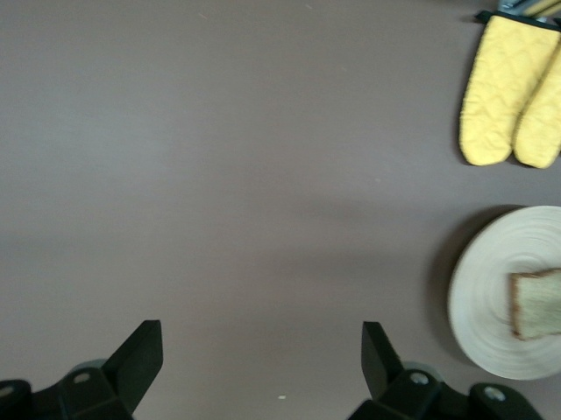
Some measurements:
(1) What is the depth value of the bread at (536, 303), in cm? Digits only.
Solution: 57.1
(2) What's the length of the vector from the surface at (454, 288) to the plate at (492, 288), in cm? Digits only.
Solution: 9.6
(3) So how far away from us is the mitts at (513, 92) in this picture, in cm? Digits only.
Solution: 53.9
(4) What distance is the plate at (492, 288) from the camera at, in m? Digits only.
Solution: 0.580
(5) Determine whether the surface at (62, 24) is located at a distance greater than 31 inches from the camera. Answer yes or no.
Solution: No.
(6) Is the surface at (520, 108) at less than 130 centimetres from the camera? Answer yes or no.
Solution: Yes.
